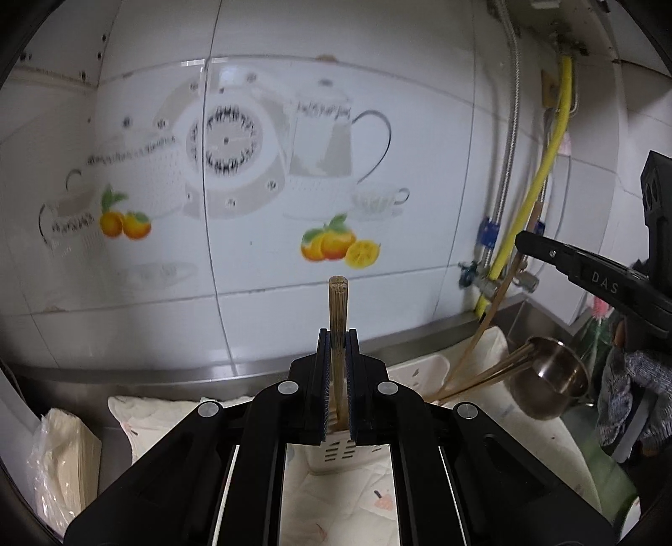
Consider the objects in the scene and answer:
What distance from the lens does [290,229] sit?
26.8cm

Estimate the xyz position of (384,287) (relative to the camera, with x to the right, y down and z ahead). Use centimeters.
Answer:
(6.3, 2.2, 35.3)

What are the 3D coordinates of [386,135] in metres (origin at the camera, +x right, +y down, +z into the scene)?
(0.053, -0.150, 0.256)

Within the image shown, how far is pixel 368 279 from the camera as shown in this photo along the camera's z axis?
0.335m

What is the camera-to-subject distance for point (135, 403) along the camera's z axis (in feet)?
0.751

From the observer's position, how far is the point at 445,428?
62 millimetres

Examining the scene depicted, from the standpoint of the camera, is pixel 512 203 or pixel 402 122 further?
pixel 512 203

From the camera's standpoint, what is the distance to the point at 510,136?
0.855ft

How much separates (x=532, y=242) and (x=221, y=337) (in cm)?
34.5

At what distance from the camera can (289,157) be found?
0.233 m

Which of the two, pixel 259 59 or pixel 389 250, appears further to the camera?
pixel 389 250

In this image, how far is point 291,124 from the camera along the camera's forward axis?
217mm

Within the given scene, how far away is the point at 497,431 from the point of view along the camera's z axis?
50 millimetres

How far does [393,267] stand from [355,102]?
0.698 feet

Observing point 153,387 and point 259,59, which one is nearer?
point 259,59

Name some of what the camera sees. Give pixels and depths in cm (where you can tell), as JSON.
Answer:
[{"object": "plastic bag", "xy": [58, 458]}, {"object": "wooden chopstick", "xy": [338, 311]}, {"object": "white slotted utensil holder", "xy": [338, 450], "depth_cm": 24.2}, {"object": "cream patterned cloth", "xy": [142, 415], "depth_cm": 23.8}, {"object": "small steel pot", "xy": [550, 378]}]

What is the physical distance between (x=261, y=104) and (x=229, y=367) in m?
0.315

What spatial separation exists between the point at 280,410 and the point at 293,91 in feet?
0.832
